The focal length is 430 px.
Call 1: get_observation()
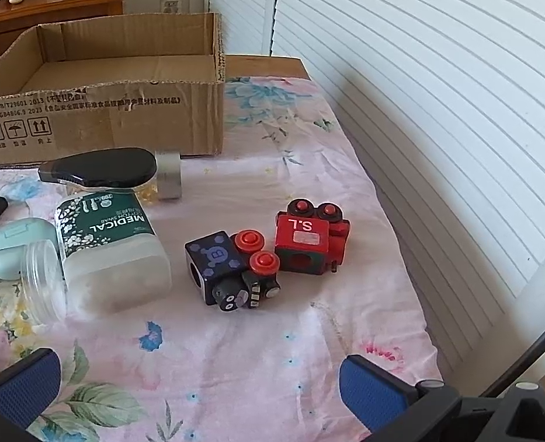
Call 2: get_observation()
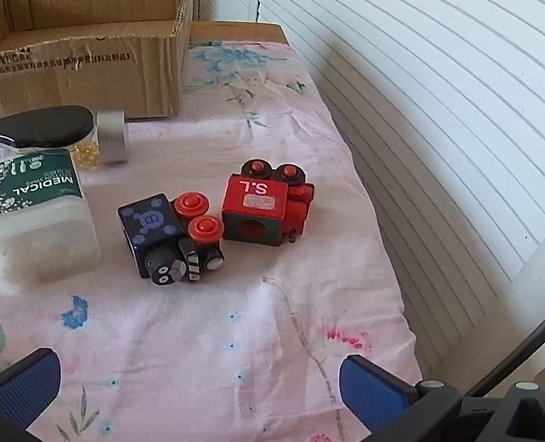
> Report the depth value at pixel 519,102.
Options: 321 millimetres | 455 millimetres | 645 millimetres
321 millimetres
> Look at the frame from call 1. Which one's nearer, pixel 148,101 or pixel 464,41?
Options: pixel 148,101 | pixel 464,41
pixel 148,101
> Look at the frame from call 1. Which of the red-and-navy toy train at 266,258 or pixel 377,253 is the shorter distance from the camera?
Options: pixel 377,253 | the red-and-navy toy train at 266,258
the red-and-navy toy train at 266,258
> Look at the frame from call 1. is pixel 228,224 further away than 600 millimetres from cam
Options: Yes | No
No
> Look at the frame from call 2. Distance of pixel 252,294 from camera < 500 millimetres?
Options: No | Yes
Yes
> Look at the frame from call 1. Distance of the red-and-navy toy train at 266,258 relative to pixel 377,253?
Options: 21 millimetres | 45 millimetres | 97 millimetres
97 millimetres
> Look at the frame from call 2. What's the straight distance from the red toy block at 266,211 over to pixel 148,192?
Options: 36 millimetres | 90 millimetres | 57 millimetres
90 millimetres
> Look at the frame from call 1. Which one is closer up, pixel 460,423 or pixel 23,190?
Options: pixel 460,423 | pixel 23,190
pixel 460,423
